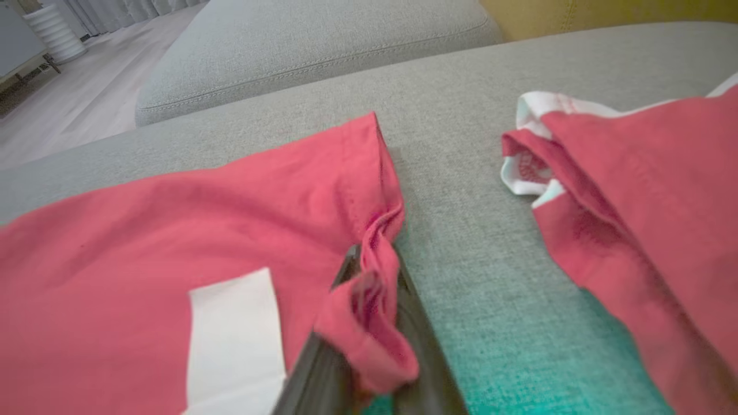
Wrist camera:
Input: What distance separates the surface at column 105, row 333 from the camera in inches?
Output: 3.6
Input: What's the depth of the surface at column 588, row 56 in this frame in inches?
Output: 7.5
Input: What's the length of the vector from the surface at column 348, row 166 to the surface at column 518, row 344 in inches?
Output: 3.3
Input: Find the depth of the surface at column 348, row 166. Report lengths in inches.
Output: 4.5
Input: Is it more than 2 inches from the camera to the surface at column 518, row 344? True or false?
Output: true
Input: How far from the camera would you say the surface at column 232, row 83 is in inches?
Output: 14.4
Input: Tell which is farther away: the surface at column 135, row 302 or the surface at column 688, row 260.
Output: surface at column 135, row 302
